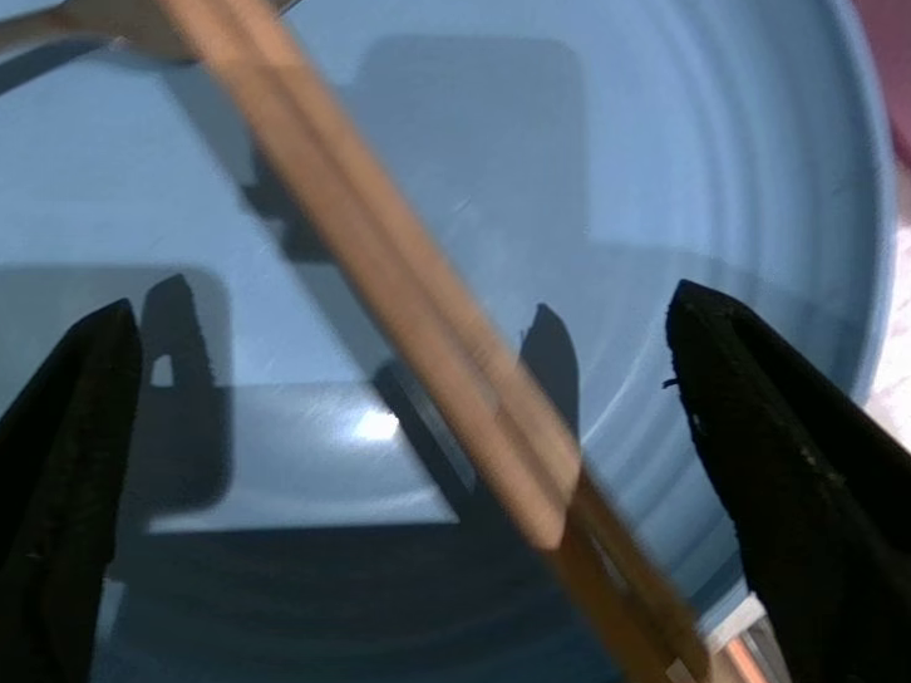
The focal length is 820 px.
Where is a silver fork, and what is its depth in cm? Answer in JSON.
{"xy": [107, 16], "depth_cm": 16.0}
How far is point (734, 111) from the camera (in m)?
0.165
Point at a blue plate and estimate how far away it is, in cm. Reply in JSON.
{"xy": [592, 58], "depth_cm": 17.0}
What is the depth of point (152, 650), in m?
0.143
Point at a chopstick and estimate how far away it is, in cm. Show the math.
Pixel: (497, 412)
Edges: (396, 347), (470, 296)
Span in pixels = √((470 − 396)² + (347 − 296)²) = 90 px
True span ≈ 1.5 cm
Depth = focal length × true span ÷ span in pixels = 820 × 1.5 ÷ 90 = 13.7 cm
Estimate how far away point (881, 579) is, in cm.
7.5
